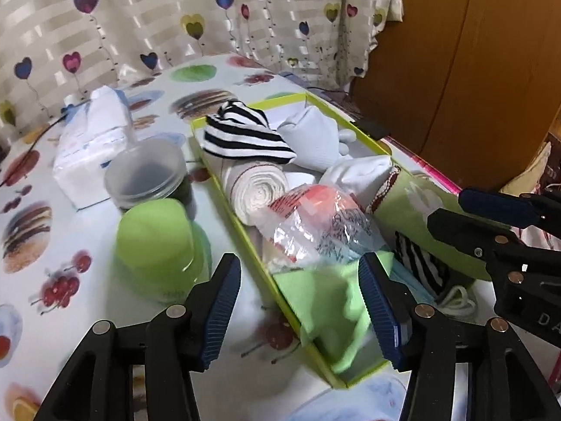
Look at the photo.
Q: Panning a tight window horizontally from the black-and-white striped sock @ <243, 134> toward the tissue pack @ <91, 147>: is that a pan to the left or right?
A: left
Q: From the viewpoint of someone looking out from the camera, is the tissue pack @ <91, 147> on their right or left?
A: left
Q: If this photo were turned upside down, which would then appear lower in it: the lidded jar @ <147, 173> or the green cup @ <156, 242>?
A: the lidded jar
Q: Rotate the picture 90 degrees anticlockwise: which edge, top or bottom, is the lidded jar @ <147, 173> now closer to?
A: bottom
